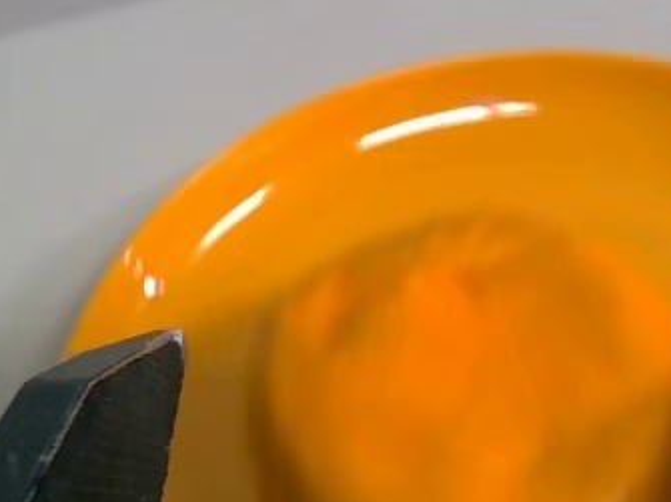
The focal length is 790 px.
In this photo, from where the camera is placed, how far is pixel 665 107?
19.2 cm

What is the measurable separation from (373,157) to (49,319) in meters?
0.082

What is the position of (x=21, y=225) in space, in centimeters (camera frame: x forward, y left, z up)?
(19.4, 7.5, 0.6)

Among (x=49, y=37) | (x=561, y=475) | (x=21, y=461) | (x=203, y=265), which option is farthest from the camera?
(x=49, y=37)

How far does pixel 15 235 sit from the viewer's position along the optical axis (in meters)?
0.191

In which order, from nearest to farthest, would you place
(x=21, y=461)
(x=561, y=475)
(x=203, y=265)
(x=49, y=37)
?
1. (x=21, y=461)
2. (x=561, y=475)
3. (x=203, y=265)
4. (x=49, y=37)

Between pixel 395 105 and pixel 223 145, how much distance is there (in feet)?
0.156

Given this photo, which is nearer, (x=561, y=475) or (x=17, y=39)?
(x=561, y=475)

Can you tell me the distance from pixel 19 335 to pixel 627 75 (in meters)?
0.155

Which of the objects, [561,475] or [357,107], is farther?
[357,107]

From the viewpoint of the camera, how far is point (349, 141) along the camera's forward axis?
0.621 ft

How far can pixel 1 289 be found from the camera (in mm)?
180

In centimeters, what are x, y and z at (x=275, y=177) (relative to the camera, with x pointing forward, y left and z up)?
(18.2, 1.3, 1.7)

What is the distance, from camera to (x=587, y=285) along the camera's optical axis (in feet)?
0.336

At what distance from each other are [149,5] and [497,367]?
0.207 metres

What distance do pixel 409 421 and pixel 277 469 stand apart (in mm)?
18

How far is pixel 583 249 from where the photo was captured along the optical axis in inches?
4.20

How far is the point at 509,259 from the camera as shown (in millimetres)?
106

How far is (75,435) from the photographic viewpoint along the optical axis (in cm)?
7.0

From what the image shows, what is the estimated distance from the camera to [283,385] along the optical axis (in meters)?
0.099

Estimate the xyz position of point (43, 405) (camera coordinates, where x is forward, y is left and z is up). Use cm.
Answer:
(7.3, 2.7, -1.4)

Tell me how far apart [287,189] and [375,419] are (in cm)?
9.8

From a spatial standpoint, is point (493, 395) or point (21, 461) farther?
point (493, 395)
